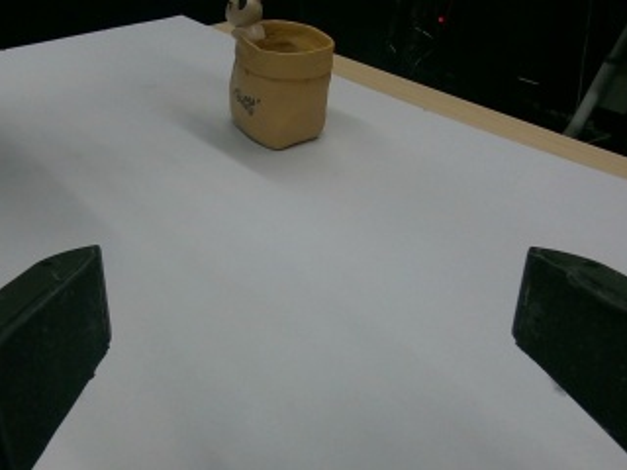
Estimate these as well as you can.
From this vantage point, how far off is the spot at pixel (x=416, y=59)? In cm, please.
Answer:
approximately 180.9 cm
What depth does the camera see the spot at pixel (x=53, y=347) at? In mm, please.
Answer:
approximately 67 mm
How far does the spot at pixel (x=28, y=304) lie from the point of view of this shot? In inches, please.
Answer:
approximately 2.4 in
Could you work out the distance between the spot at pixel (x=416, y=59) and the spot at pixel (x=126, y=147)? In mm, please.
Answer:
approximately 1723 mm
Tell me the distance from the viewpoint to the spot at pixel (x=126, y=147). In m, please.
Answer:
approximately 0.322 m
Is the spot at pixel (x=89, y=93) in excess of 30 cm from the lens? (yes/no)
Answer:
yes
